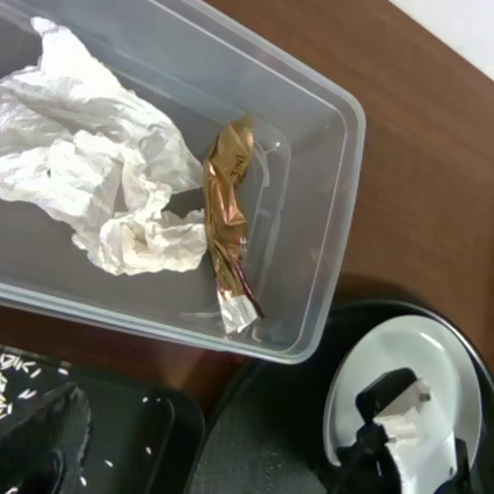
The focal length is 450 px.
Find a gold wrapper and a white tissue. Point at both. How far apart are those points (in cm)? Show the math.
Gold wrapper: pixel (228, 162), depth ≈ 32.8 cm
White tissue: pixel (72, 143), depth ≈ 26.2 cm
Difference across the image ≈ 8.1 cm
Depth difference = 32.8 − 26.2 = 6.6 cm
Straight-line distance = √(difference across the image² + depth difference²) = √(8.1² + 6.6²) = 10.4 cm
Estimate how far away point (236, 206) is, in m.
0.331
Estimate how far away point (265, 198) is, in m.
0.378
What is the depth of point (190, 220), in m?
0.320
